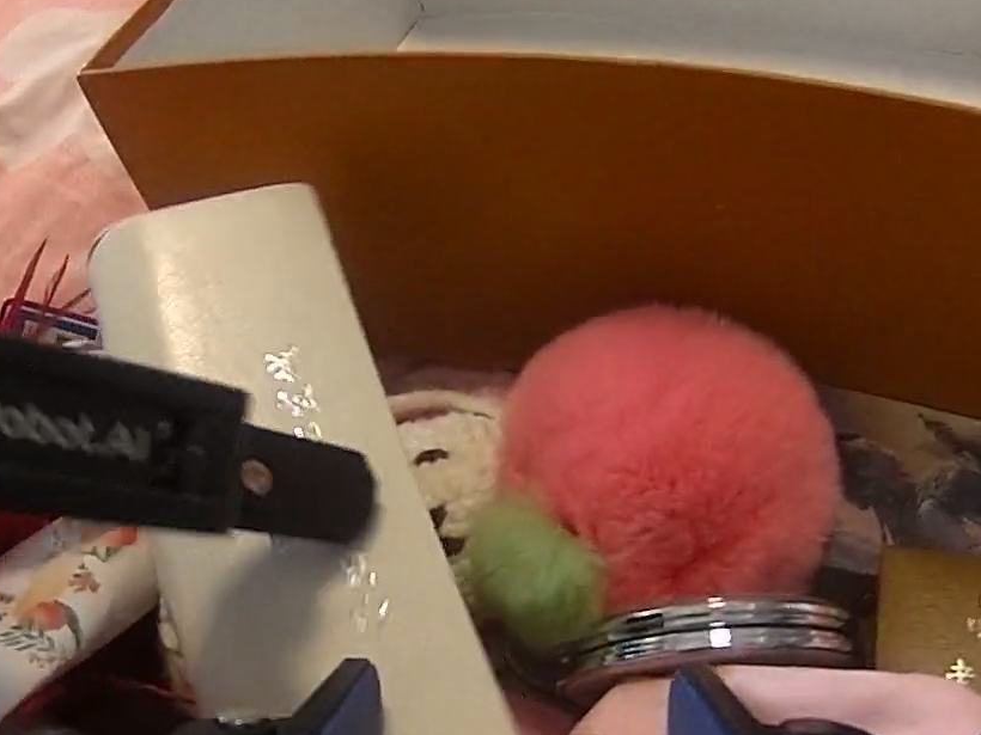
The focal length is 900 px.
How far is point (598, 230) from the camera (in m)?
0.216
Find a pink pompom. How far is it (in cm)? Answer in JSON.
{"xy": [670, 435], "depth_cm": 18.6}
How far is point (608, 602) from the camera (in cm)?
18.2
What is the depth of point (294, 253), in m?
0.195
